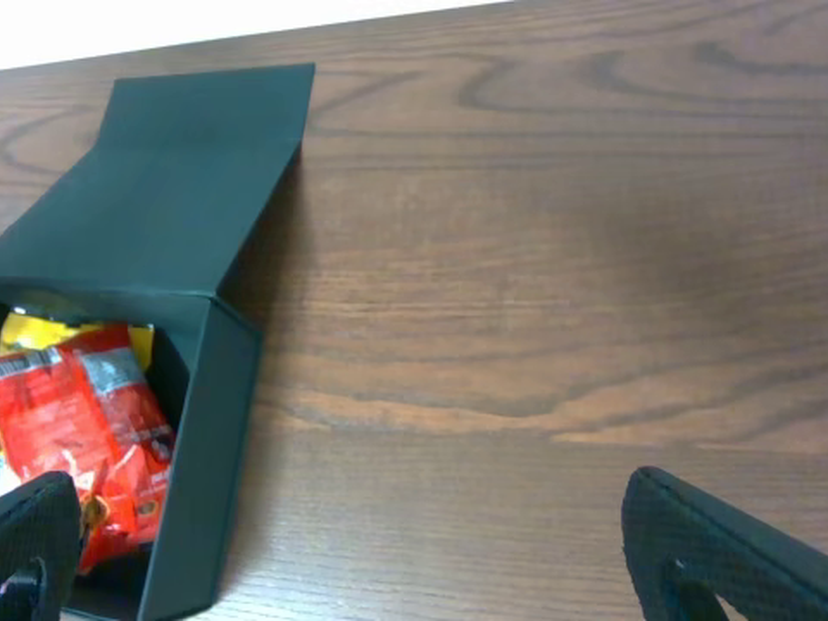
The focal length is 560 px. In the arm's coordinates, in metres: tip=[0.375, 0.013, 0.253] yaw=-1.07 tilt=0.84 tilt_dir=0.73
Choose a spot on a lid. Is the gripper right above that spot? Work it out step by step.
Lid: pixel (138, 223)
Going straight down, the gripper lands at: (452, 526)
Offset right in the image ≈ -0.201 m
Offset up in the image ≈ 0.198 m
Image right, in the arm's axes = (cos(yaw), sin(yaw)) = (cos(-1.07), sin(-1.07)) = (0.480, -0.877)
Image up, in the arm's axes = (-sin(yaw), cos(yaw)) = (0.877, 0.480)
Move = offset right · image right + offset up · image up = -0.201 · (0.480, -0.877) + 0.198 · (0.877, 0.480) = (0.077, 0.271) m
Target = tip + move = (0.375, 0.013) + (0.077, 0.271) = (0.452, 0.284) m
Distance to move = √(0.077² + 0.271²) = 0.282 m
Lined up (within 0.02 m)? 0.282 ≥ 0.02, so no
